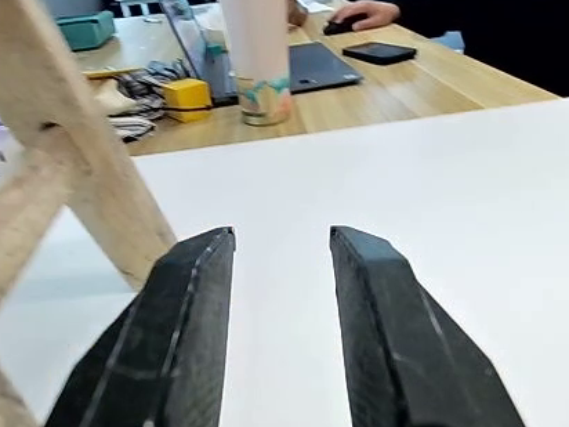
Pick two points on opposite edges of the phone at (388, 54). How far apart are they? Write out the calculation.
Physical size ≈ 13.1 cm
Opposite edges: (344, 48), (413, 58)
Apparent size = √((413 - 344)² + (58 - 48)²) = 70 px
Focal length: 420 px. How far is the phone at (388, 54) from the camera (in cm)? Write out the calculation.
Distance = focal length · physical size / apparent size = 420 · 13.1 / 70 = 78.6 cm
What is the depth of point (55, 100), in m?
0.174
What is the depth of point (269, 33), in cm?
48.2
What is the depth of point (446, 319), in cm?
6.4
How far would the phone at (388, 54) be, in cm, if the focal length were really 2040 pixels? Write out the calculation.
Distance = focal length · physical size / apparent size = 2040 · 13.1 / 70 = 381.8 cm
